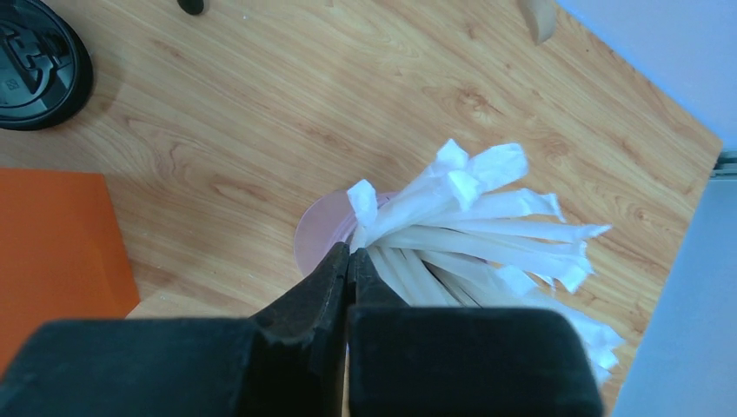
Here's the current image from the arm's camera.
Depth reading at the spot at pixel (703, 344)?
463 millimetres
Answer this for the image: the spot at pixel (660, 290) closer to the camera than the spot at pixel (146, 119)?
No
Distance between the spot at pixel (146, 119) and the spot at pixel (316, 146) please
144 millimetres
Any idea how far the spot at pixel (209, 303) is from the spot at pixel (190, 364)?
331 millimetres
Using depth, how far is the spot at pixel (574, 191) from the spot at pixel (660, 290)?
198 millimetres
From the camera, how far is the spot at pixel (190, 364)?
31 millimetres
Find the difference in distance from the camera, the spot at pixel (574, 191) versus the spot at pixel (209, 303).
108 millimetres
